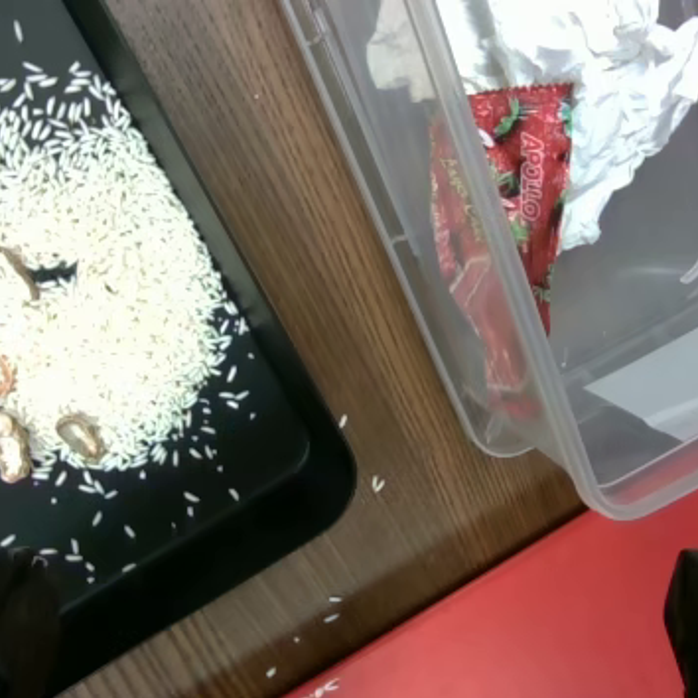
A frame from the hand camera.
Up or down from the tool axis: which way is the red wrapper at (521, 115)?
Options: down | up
up

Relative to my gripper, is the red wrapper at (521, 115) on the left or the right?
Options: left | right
right

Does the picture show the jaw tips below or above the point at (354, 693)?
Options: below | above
above

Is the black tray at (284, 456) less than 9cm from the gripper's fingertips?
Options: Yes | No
No

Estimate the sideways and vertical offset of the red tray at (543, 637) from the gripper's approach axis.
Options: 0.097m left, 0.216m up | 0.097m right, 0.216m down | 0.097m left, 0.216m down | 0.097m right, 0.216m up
0.097m right, 0.216m down

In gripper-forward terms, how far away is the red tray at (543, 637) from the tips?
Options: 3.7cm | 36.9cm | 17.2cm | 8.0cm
17.2cm

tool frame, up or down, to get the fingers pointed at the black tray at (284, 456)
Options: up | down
down

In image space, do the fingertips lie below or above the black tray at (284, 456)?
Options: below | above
below

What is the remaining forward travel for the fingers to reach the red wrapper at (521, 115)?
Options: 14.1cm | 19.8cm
19.8cm

